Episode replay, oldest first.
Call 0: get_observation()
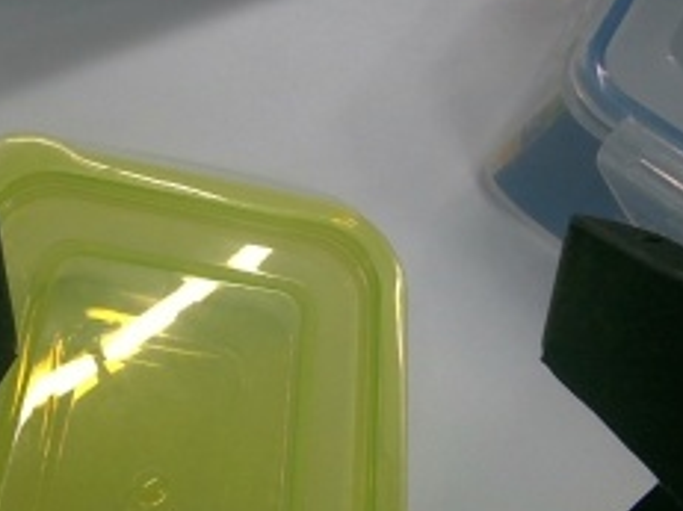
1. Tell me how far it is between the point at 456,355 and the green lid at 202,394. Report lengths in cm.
8.6
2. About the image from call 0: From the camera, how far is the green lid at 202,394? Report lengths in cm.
18.3
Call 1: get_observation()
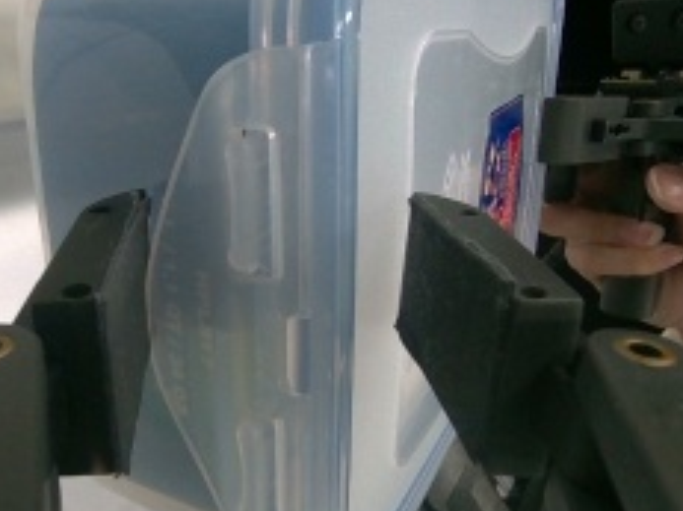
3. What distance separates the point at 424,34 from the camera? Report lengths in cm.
14.8
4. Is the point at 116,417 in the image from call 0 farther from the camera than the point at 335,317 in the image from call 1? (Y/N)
Y
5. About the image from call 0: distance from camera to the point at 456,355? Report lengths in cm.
21.9
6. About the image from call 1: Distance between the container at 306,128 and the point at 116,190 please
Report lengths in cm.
5.6
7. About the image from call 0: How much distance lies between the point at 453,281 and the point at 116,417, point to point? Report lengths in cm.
12.3
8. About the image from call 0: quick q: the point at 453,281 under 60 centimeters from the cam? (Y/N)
Y
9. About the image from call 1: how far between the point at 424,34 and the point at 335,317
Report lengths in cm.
7.4
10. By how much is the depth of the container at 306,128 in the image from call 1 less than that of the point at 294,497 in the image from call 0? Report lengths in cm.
7.9
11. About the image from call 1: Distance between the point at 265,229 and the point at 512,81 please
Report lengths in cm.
15.1
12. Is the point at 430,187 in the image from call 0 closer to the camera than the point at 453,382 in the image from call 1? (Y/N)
N
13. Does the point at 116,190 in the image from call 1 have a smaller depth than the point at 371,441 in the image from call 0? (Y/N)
Y
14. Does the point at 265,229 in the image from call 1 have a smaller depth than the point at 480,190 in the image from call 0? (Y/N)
Y
